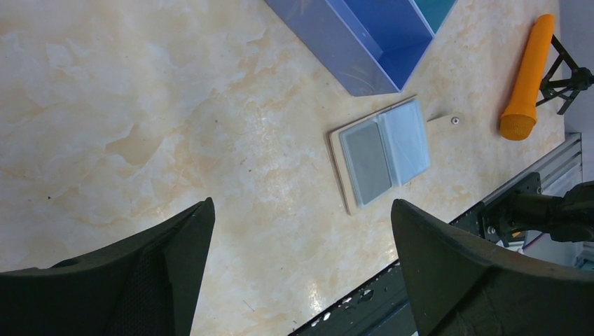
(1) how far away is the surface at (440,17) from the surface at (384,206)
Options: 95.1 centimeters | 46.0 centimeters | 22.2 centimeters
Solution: 22.2 centimeters
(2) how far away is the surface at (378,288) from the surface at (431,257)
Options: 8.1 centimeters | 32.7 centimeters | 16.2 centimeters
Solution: 32.7 centimeters
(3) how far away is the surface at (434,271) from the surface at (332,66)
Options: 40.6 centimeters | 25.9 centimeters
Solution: 25.9 centimeters
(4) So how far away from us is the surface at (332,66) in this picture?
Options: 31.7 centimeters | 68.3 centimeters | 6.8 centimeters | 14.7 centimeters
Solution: 31.7 centimeters
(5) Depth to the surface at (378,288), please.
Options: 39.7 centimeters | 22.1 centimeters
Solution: 39.7 centimeters
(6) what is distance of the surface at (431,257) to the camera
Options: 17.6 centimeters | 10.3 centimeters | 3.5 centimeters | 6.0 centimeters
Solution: 10.3 centimeters
